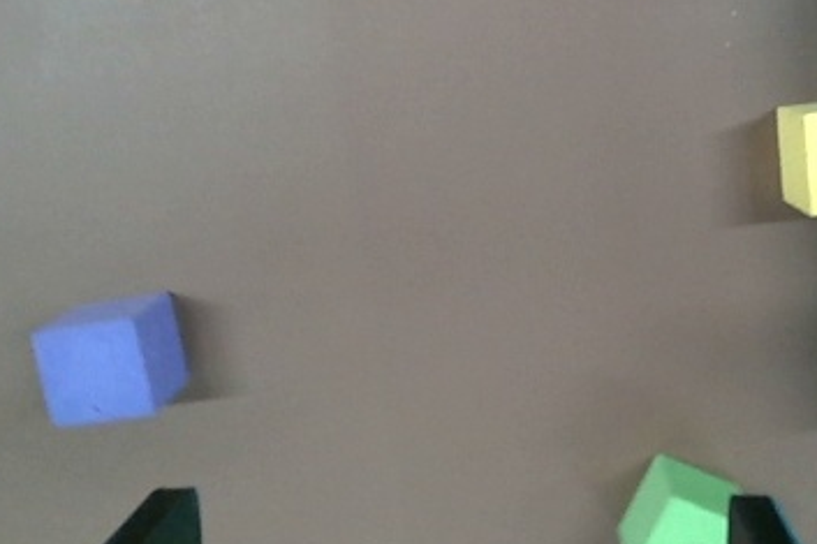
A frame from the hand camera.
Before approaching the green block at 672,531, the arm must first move 10.0 cm right and 19.1 cm down.
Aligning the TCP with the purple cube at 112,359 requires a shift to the left.
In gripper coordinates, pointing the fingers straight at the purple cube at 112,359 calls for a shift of 23.4 cm left and 8.3 cm down.
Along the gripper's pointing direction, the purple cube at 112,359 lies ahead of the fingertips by 35.9 cm.
